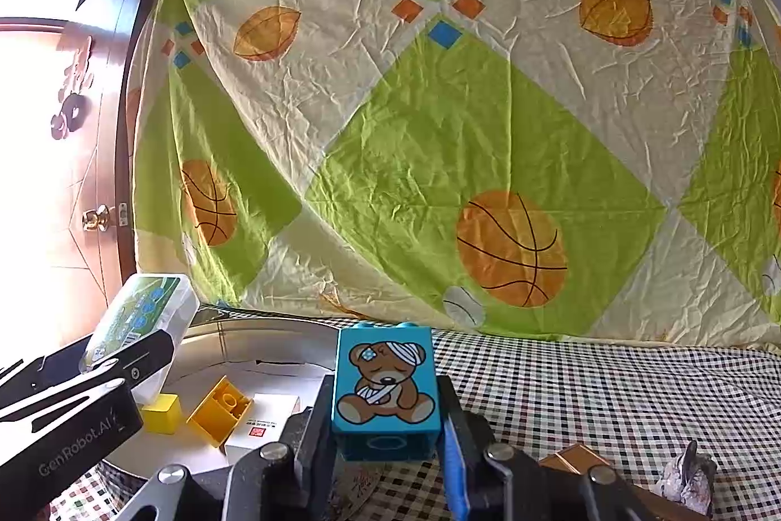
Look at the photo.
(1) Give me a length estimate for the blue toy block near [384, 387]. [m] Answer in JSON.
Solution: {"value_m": 0.045}
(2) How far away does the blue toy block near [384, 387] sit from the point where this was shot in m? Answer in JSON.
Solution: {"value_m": 0.102}
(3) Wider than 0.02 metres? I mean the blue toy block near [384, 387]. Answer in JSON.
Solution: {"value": true}
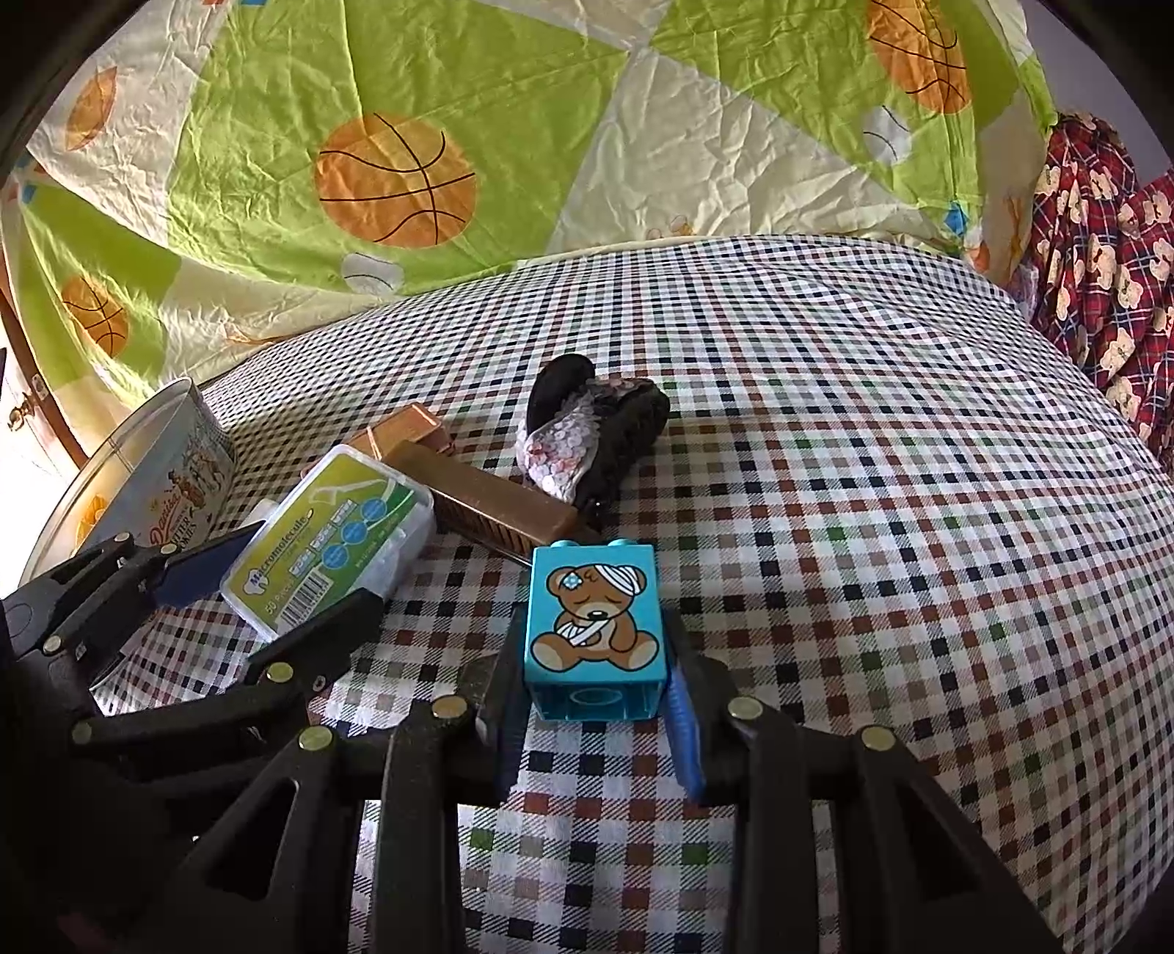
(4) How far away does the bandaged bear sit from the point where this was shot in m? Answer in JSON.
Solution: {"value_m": 0.100}
